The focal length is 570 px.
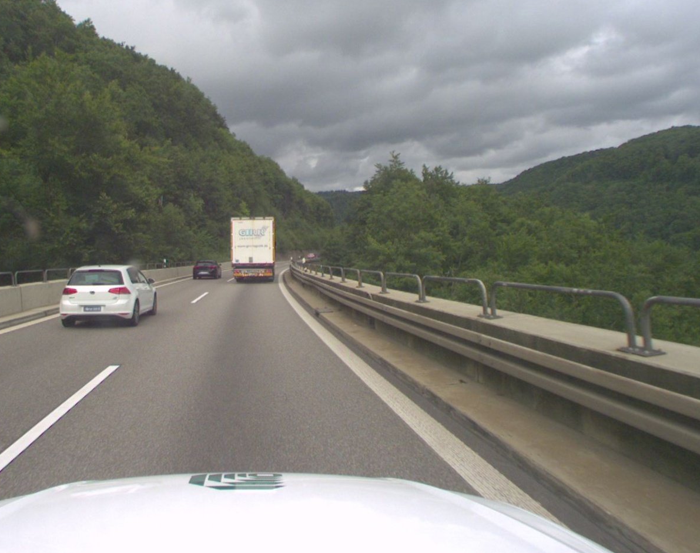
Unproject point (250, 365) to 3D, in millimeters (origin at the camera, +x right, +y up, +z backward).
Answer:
(-1450, -1253, -8025)

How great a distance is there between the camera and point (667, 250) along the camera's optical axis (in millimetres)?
75307

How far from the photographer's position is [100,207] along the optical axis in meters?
33.4

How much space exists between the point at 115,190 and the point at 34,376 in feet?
104

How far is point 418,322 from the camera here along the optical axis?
8.60 m

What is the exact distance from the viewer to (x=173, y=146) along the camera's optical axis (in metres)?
73.9

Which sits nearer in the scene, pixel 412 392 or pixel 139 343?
pixel 412 392

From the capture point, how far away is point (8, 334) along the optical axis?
1057 centimetres

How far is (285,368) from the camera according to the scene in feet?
25.9

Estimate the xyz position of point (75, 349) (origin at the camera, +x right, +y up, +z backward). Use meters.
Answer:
(-4.59, -1.23, -8.84)

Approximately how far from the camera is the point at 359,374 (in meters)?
7.69

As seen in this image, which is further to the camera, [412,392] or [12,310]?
[12,310]

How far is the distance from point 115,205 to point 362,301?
26.4 m

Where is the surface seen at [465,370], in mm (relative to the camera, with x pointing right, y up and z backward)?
(1267, -1081, -7195)

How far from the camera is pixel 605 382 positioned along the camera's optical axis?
171 inches

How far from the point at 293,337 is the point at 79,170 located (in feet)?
85.9

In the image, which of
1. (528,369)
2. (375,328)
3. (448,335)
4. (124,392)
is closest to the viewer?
(528,369)

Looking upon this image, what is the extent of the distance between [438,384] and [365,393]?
800 millimetres

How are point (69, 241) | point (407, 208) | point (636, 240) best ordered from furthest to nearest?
point (636, 240) > point (407, 208) > point (69, 241)

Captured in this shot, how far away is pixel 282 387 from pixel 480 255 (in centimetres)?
6449

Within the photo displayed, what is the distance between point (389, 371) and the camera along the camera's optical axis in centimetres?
794

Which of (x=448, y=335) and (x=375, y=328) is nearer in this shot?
(x=448, y=335)

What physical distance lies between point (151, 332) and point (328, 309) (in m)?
5.42
